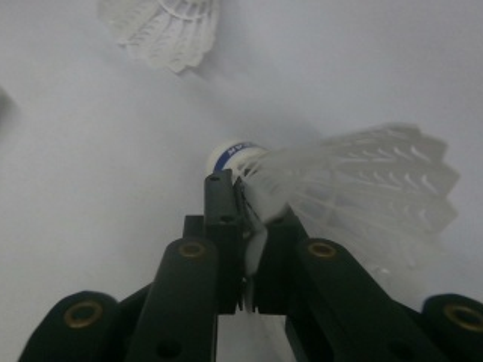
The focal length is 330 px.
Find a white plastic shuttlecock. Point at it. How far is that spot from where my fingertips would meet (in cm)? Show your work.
Where the fingertips would meet: pixel (230, 199), depth ≈ 11.2 cm
White plastic shuttlecock: pixel (163, 29), depth ≈ 17.4 cm
Forward = object depth - fingertip depth = 17.4 - 11.2 = 6.2 cm
Right of the fingertips ≈ -3.1 cm
Down from the fingertips ≈ -8.7 cm
Total distance = √(forward² + right² + down²) = √(6.2² + (-3.1)² + (-8.7)²) = 11.1 cm
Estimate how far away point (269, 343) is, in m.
0.123
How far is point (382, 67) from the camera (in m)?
0.170
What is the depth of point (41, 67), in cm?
16.8
